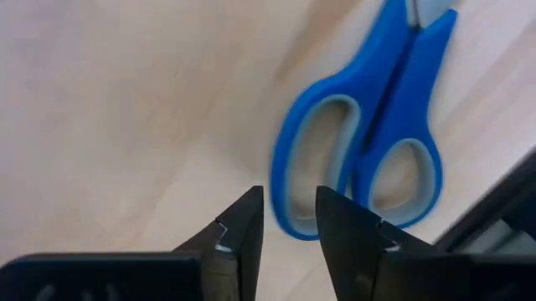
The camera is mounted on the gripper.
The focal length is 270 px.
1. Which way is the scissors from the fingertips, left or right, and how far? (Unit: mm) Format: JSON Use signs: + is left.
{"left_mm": -30}
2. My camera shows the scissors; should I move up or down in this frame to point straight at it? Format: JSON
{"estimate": "up"}
